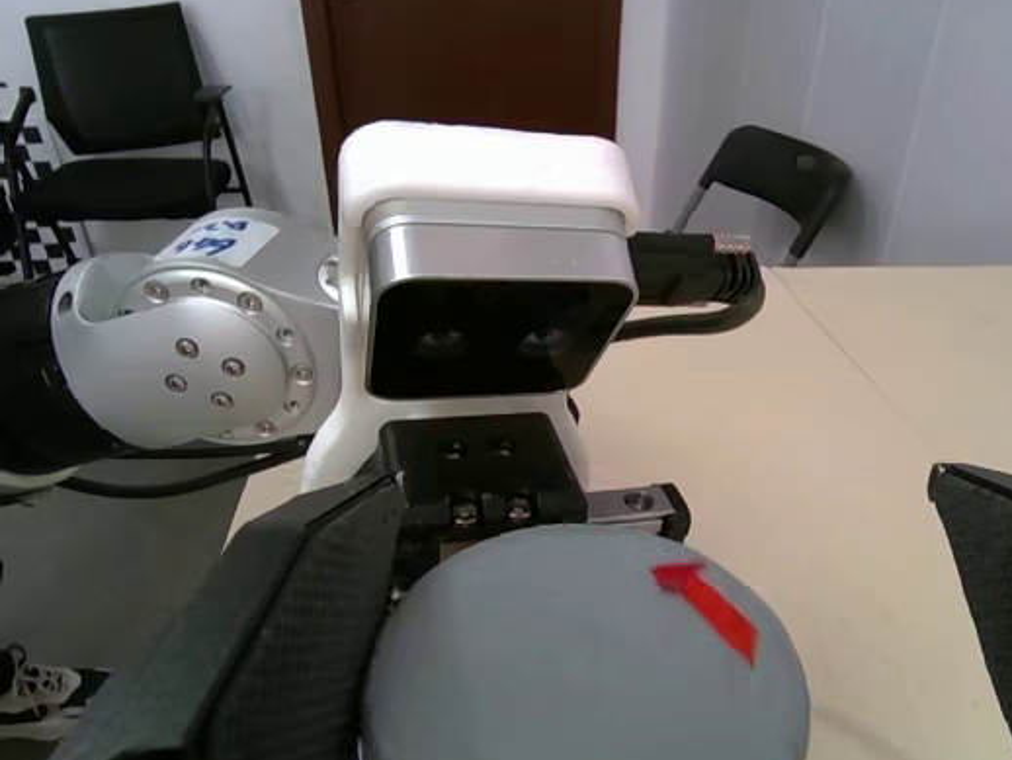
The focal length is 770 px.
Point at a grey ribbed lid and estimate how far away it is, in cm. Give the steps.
Pixel: (571, 741)
Opposite edges: (365, 714), (807, 710)
Size in pixels = sqrt((807 - 365)**2 + (714 - 710)**2) = 442 px
True size ~ 4.5 cm
Depth = focal length * true size / size in pixels = 770 * 4.5 / 442 = 7.8 cm
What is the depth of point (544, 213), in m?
0.120
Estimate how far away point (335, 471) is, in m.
0.164
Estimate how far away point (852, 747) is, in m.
0.290
